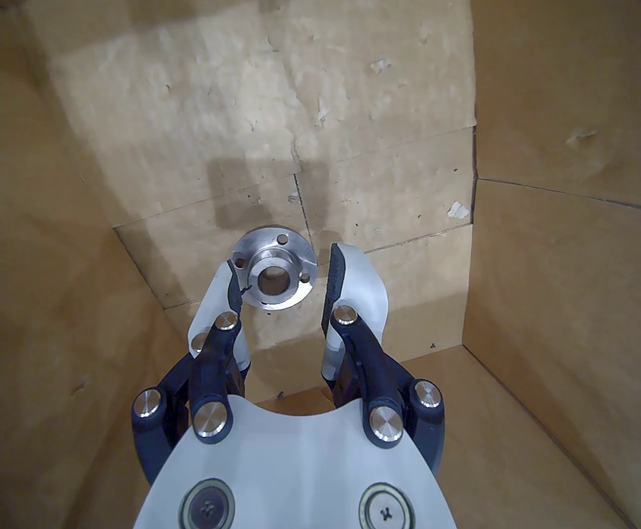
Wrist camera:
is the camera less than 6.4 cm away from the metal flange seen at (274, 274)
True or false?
False
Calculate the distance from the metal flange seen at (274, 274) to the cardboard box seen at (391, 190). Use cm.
8.8
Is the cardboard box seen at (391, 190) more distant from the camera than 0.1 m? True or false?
True
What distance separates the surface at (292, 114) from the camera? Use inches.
4.8
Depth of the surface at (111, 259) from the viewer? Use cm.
13.1
